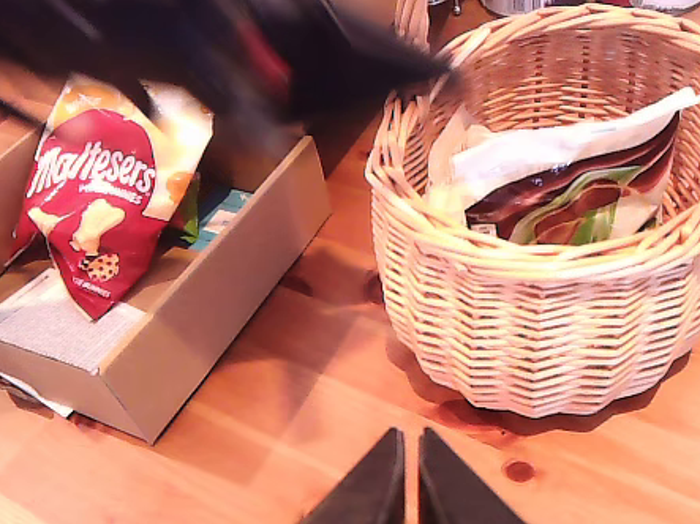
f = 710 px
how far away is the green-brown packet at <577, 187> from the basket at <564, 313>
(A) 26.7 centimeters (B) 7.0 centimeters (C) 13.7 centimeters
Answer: (B) 7.0 centimeters
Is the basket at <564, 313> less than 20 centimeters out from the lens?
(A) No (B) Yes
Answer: (A) No
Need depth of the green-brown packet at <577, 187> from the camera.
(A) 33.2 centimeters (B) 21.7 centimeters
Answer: (A) 33.2 centimeters
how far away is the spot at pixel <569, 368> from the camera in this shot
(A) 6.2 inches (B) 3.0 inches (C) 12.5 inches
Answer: (C) 12.5 inches
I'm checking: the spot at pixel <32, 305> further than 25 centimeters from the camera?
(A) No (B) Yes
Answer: (B) Yes
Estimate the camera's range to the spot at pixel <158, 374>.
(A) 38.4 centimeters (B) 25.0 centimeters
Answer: (A) 38.4 centimeters
